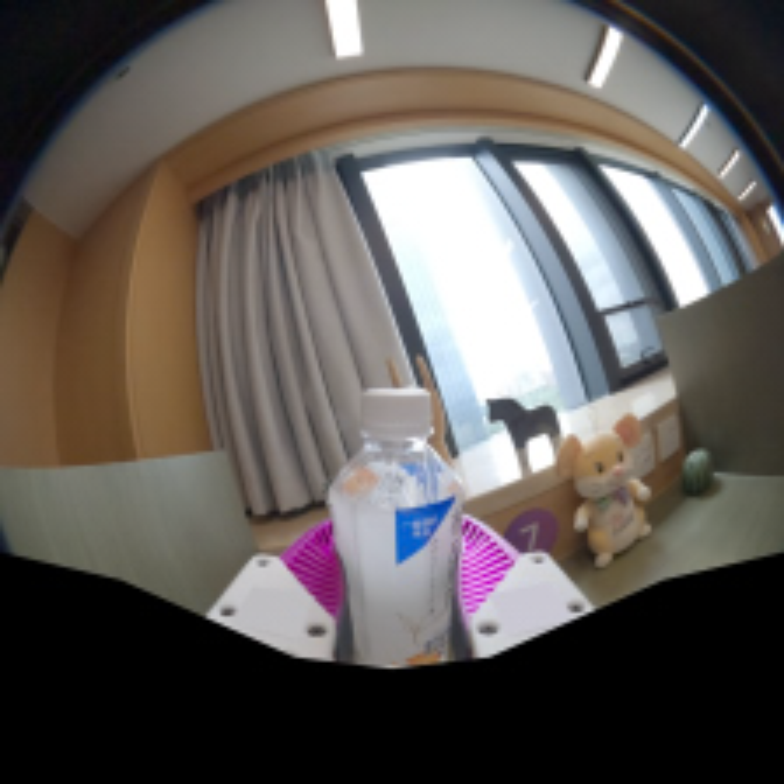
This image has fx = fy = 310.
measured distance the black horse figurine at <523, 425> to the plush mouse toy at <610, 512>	252mm.
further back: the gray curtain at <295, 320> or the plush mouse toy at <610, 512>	The gray curtain.
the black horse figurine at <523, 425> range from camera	565mm.
